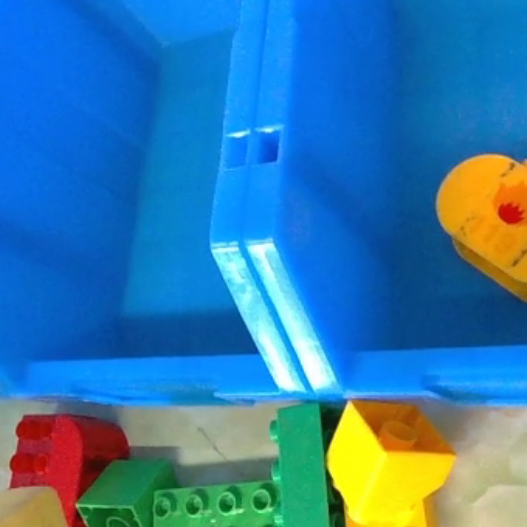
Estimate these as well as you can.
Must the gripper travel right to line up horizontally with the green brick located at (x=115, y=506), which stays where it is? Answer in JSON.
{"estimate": false}
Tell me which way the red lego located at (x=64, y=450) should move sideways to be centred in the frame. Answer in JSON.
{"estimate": "right"}
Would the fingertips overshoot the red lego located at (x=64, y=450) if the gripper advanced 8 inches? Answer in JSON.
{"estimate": true}
